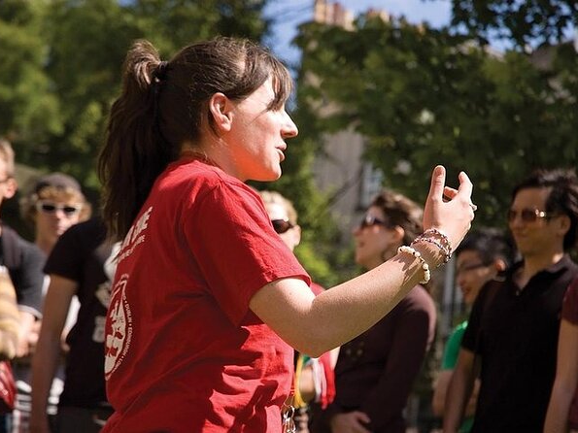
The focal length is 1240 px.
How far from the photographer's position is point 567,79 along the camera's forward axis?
6.54 meters

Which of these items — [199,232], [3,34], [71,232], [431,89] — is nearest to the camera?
[199,232]

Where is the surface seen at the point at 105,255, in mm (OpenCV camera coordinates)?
(-795, 170, 5343)

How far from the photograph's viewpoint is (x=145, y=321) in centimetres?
281

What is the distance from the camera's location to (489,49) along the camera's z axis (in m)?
7.34

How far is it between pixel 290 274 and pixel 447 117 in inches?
166

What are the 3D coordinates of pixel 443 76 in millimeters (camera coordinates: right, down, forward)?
(883, -803, 7068)

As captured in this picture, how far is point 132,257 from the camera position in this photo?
9.53ft

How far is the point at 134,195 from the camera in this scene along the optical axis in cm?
322

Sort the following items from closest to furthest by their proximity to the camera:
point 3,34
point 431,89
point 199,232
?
point 199,232
point 431,89
point 3,34

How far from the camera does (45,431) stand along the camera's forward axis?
556 cm

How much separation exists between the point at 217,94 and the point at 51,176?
15.7 ft

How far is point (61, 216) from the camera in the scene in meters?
7.37

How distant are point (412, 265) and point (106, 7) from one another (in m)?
20.4

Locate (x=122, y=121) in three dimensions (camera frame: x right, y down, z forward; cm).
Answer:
(-43, -24, 318)

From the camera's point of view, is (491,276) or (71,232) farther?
(491,276)

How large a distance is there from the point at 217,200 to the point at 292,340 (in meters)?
0.35

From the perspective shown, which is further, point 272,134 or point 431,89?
point 431,89

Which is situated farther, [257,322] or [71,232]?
[71,232]

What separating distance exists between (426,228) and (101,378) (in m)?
2.76

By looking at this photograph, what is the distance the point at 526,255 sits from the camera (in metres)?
5.50

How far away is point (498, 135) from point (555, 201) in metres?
1.17

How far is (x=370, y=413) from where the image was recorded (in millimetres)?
5956
